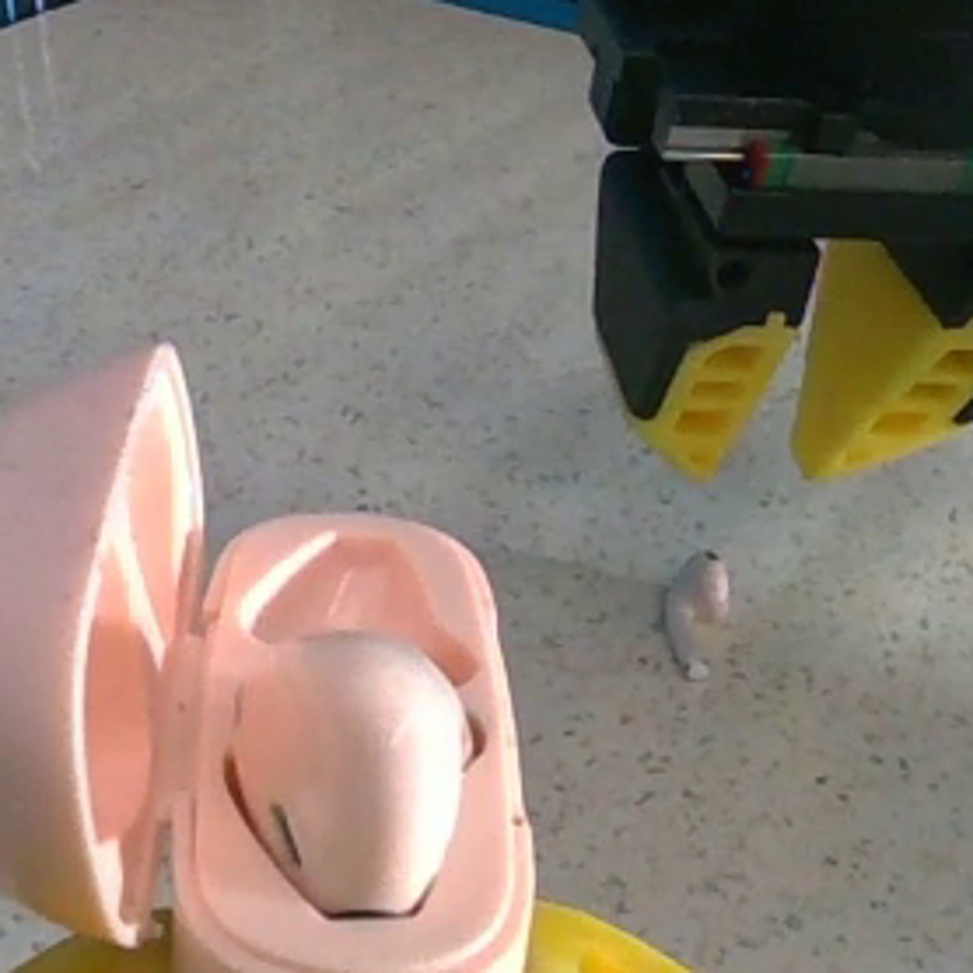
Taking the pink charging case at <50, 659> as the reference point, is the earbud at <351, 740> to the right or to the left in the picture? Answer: right
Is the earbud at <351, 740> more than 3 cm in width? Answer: no
